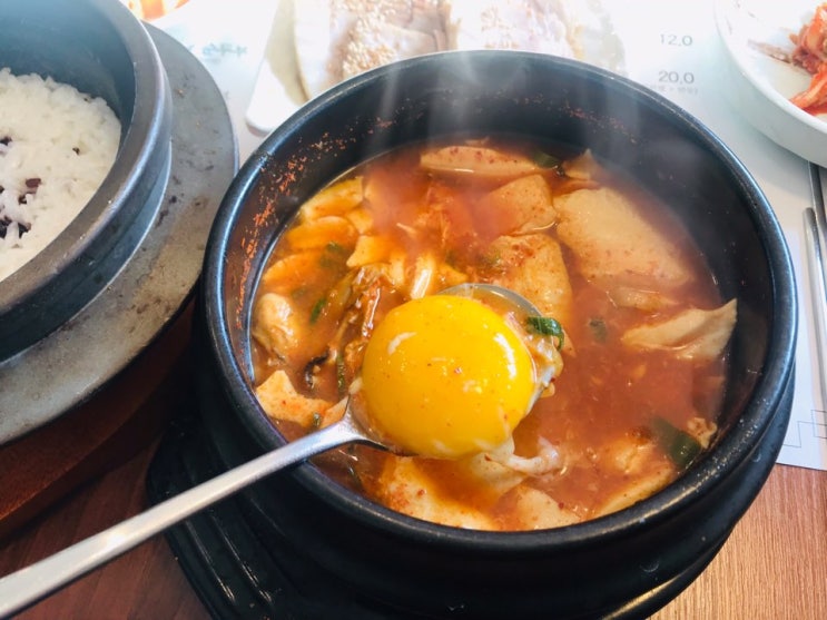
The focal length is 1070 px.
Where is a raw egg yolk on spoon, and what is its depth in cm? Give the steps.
Pixel: (445, 377)
Edges: (356, 391), (534, 366)
Size in pixels = √((534 − 356)² + (391 − 366)²) = 180 px
Physical size ≈ 3.9 cm
Depth = focal length × physical size ÷ size in pixels = 1070 × 3.9 ÷ 180 = 23.2 cm
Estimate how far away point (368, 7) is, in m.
0.347
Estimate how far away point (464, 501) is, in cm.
23.6
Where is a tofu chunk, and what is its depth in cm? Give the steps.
Pixel: (616, 239)
Edges: (554, 200), (683, 283)
Size in pixels = √((683 − 554)² + (283 − 200)²) = 153 px
Physical size ≈ 4.0 cm
Depth = focal length × physical size ÷ size in pixels = 1070 × 4.0 ÷ 153 = 28.0 cm
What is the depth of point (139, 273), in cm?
26.1
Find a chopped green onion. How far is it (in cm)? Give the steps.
Pixel: (676, 442)
Edges: (652, 420), (693, 460)
Size in pixels = √((693 − 652)² + (460 − 420)²) = 57 px
Physical size ≈ 1.3 cm
Depth = focal length × physical size ÷ size in pixels = 1070 × 1.3 ÷ 57 = 24.4 cm
